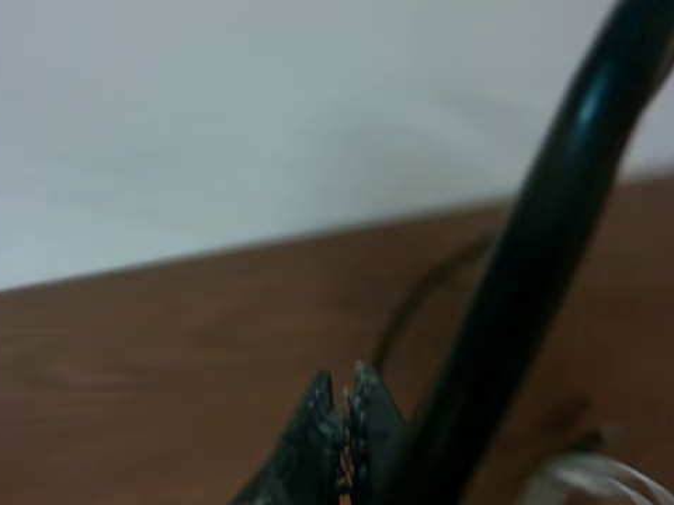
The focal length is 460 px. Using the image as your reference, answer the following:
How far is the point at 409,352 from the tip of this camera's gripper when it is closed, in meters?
0.338

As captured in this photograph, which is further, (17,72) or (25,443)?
(25,443)

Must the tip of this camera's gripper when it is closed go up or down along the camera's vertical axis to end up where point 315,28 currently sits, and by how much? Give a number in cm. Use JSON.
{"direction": "up", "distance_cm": 19.2}

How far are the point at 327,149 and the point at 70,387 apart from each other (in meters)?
0.339

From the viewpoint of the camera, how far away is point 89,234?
451mm

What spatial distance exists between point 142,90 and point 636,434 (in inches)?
18.27

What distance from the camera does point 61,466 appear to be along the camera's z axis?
1.306 ft

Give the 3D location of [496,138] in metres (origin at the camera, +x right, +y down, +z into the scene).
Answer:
(0.147, -0.106, 0.421)

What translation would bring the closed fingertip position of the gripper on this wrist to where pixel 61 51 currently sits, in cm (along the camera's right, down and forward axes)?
(-18.8, -17.2, 21.2)

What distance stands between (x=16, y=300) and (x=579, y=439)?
0.586m

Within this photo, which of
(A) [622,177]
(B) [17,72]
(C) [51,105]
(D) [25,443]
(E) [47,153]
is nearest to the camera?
(B) [17,72]

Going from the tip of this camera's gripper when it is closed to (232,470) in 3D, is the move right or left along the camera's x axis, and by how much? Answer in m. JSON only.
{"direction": "left", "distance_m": 0.087}

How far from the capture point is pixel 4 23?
0.946 feet

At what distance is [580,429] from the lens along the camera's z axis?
363 millimetres

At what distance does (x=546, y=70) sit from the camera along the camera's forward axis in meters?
0.371

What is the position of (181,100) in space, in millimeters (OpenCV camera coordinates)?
(-119, -117, 348)

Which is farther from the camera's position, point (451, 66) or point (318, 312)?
point (318, 312)

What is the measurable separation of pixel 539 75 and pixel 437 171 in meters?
0.121

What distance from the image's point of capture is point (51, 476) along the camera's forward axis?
1.293ft

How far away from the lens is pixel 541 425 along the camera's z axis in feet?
1.212

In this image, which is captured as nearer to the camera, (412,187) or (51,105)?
(51,105)

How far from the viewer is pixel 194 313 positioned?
47.5cm

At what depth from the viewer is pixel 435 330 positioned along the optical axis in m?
0.430

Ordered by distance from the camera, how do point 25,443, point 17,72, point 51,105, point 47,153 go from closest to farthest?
point 17,72 < point 51,105 < point 47,153 < point 25,443

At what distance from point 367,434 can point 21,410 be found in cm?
49.3

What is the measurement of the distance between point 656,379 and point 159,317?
46.5 centimetres

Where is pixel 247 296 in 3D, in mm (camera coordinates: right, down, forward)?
(-94, 46, 478)
